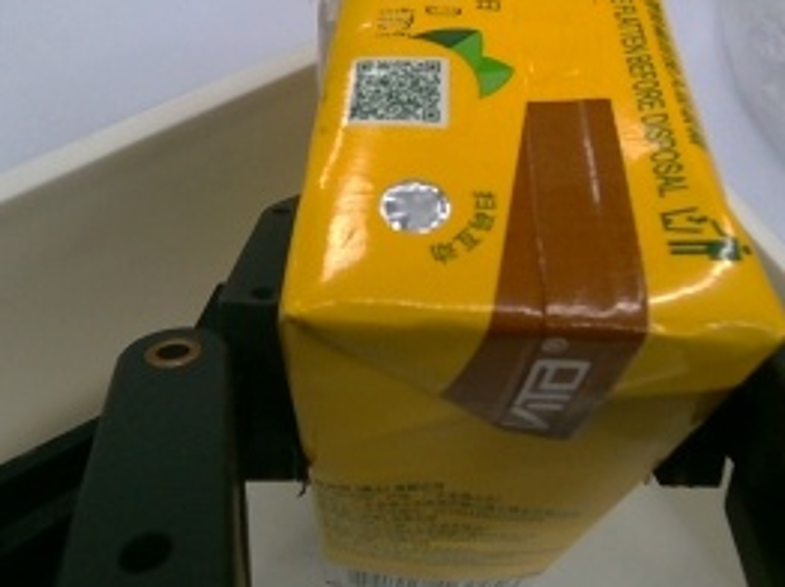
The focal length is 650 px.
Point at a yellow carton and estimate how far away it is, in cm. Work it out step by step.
Pixel: (531, 309)
Endpoints: (291, 247), (768, 287)
Size in pixels = sqrt((768 - 291)**2 + (287 - 247)**2) = 479 px
Real size ~ 4.6 cm
Distance = focal length * real size / size in pixels = 650 * 4.6 / 479 = 6.2 cm
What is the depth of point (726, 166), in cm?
21.9
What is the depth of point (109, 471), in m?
0.057
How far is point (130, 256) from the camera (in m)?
0.120
